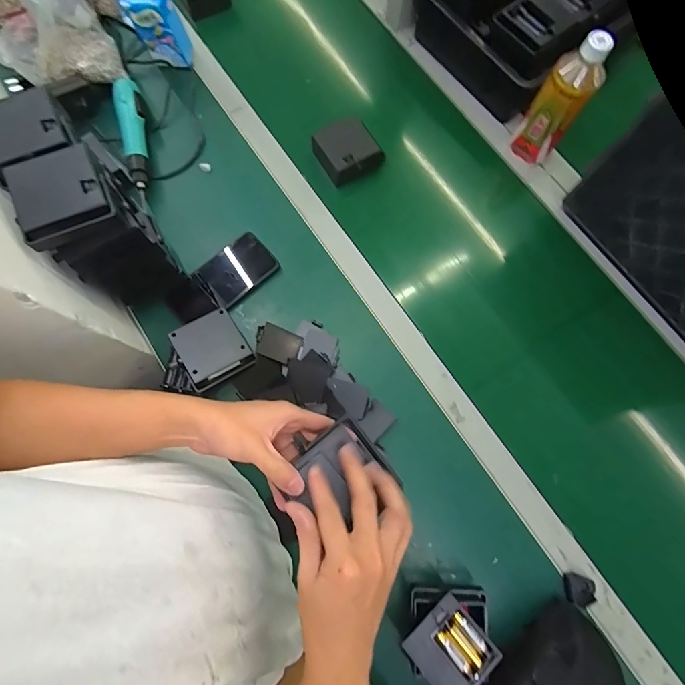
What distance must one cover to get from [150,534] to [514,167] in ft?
2.420

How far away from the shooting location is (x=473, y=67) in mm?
661

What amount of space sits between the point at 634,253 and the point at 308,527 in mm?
581

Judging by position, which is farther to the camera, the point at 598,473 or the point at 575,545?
the point at 598,473

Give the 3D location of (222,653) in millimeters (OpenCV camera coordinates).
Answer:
(-87, 227, 285)

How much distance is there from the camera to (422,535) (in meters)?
0.521

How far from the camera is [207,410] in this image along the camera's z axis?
14.13 inches

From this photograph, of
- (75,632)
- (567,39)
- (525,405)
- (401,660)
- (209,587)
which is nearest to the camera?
(75,632)

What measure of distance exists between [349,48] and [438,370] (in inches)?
42.58

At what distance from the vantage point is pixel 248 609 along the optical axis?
1.074ft

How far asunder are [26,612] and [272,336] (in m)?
0.394

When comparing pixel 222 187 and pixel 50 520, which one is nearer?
pixel 50 520

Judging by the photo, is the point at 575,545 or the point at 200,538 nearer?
the point at 200,538

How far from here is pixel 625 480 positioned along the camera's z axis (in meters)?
1.183

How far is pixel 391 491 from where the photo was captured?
1.059 feet

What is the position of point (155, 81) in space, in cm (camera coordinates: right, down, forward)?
(-33.6, -47.0, 70.4)

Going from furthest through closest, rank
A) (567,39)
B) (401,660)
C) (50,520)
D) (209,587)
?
(567,39) > (401,660) > (209,587) > (50,520)

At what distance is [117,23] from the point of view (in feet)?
2.443

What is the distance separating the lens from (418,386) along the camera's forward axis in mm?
619

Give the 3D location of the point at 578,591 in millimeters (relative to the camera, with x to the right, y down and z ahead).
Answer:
(303, 320, 502)

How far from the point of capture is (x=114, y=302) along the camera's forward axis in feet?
1.786

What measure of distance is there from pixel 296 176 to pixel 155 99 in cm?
29.7

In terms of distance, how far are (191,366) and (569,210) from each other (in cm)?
63.3
